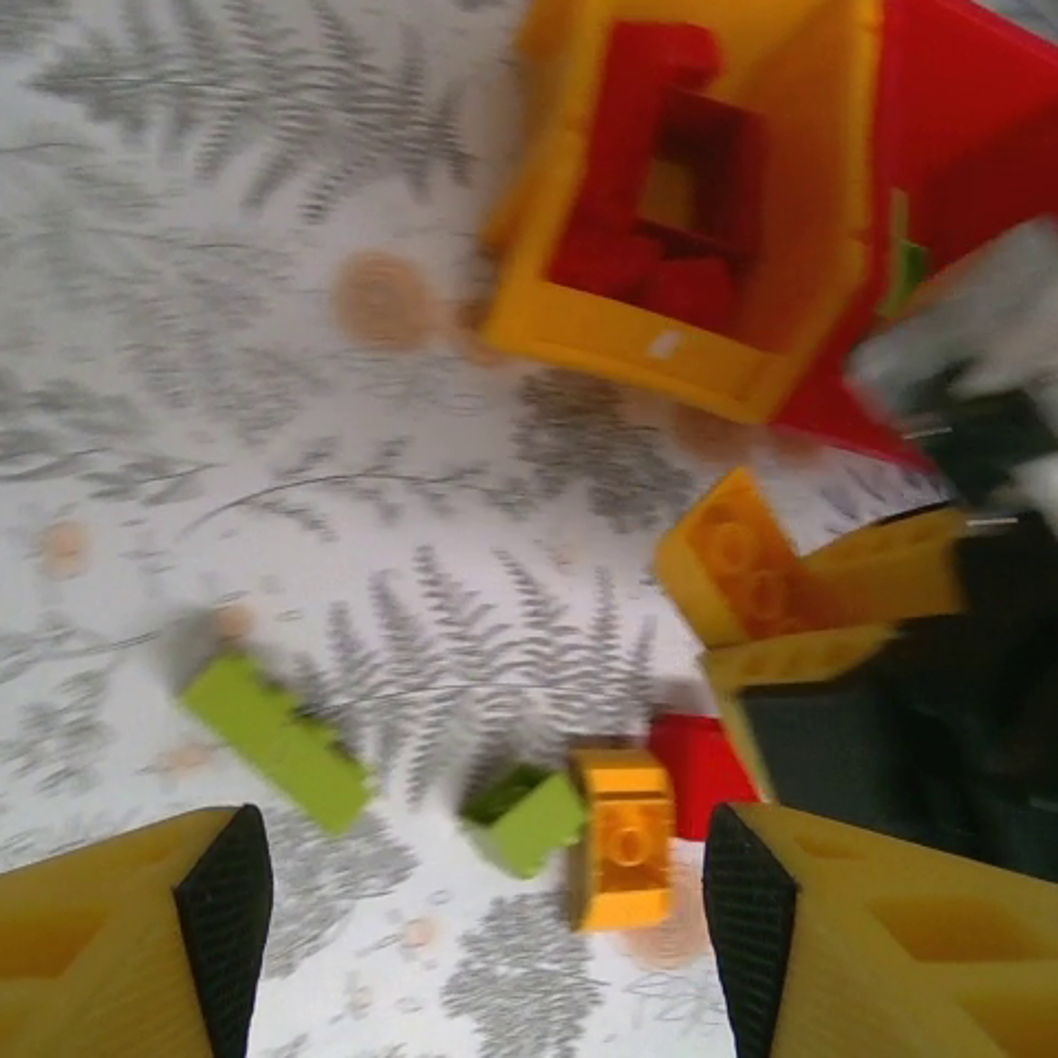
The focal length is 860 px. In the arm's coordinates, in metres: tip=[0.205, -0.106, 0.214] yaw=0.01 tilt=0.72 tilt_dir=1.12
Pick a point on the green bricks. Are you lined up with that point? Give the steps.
Green bricks: at (276, 739)
Going straight down, the gripper lands at: (270, 748)
Gap right in the image ~ 0.001 m
Gap up in the image ~ 0.003 m
Image right, in the arm's axes = (cos(yaw), sin(yaw)) = (cos(0.01), sin(0.01)) = (1.000, 0.010)
Image up, in the arm's axes = (-sin(yaw), cos(yaw)) = (-0.010, 1.000)
Move = gap right * image right + gap up * image up = 0.001 * (1.000, 0.010) + 0.003 * (-0.010, 1.000) = (0.001, 0.003) m
Target = tip + move = (0.205, -0.106) + (0.001, 0.003) = (0.206, -0.103) m
Length of the move = sqrt(0.001**2 + 0.003**2) = 0.003 m
Lined up (within 0.02 m)? 0.003 < 0.02, so yes
